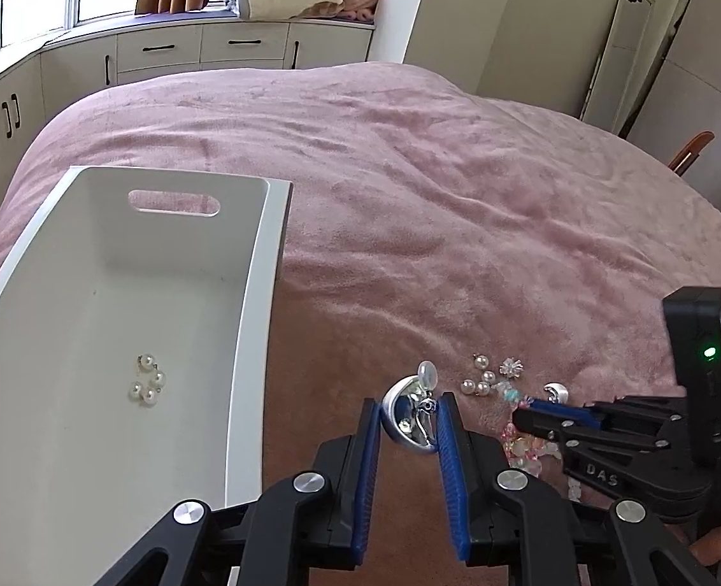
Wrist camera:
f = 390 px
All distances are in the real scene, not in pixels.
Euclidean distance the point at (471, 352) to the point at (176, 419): 9.5 inches
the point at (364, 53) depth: 59.6 inches
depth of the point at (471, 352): 12.7 inches
